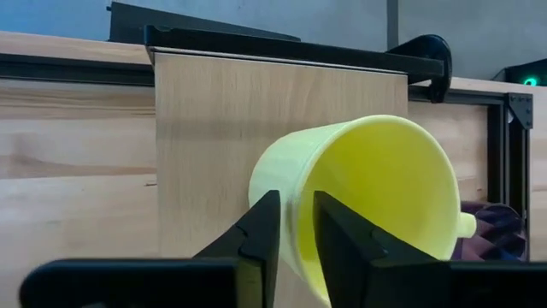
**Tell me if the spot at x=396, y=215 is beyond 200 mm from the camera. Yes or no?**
No.

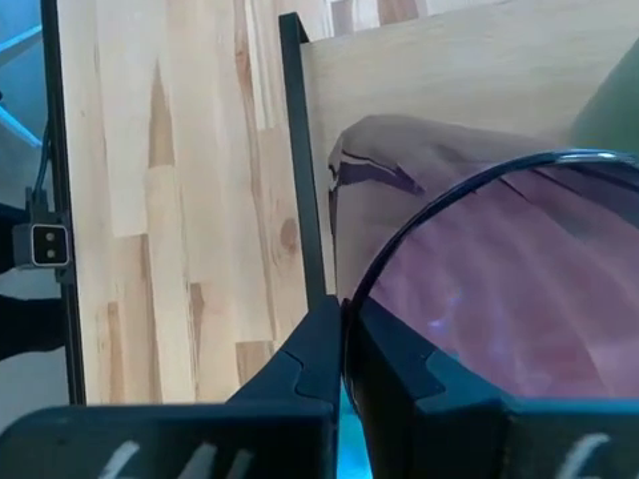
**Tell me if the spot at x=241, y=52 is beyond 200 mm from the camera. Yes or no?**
Yes.

